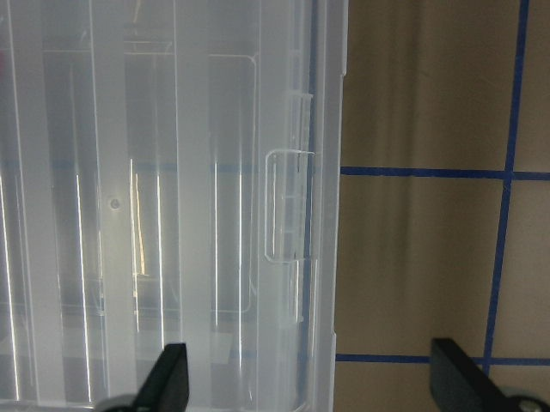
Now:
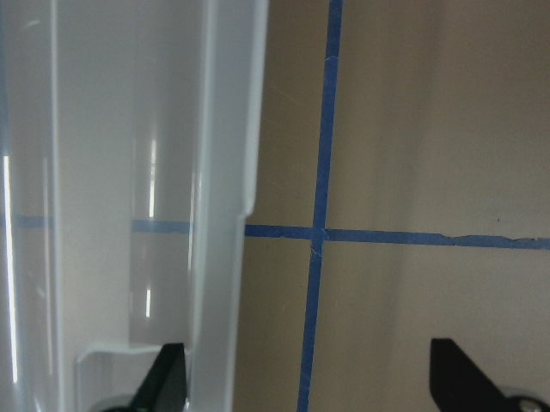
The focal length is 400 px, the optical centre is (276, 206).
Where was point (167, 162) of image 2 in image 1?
[409, 128]
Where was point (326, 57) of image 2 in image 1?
[516, 56]
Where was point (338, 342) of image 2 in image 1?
[520, 253]
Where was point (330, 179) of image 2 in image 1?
[517, 137]
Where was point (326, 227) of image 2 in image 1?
[514, 170]
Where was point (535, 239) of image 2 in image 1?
out of view
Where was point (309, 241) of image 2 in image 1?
[502, 180]
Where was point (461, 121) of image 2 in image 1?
out of view
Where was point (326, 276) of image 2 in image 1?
[513, 205]
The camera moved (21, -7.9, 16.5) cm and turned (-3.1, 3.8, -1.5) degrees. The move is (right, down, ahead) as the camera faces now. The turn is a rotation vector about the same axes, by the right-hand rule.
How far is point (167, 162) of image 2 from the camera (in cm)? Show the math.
Match in image 1: (409, 128)
Lens distortion: small
Without the rotation = (409, 128) rotated by (3.1, -3.8, 1.5) degrees = (384, 110)
Shift in x = 384 - 167 = 217 px
Pixels from centre = 384 - 276 = 108 px
Depth = (focal length * move right - pixels from centre * move ahead) / shift = (400 * 21 - 108 * 16.5) / 217 = (8400 - 1782) / 217 = 6618 / 217 = 30.5 cm
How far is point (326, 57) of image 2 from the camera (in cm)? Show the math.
Match in image 1: (516, 56)
Lens distortion: small
Without the rotation = (516, 56) rotated by (3.1, -3.8, 1.5) degrees = (490, 43)
Shift in x = 490 - 326 = 164 px
Pixels from centre = 490 - 276 = 214 px
Depth = (focal length * move right - pixels from centre * move ahead) / shift = (400 * 21 - 214 * 16.5) / 164 = (8400 - 3531) / 164 = 4869 / 164 = 29.7 cm
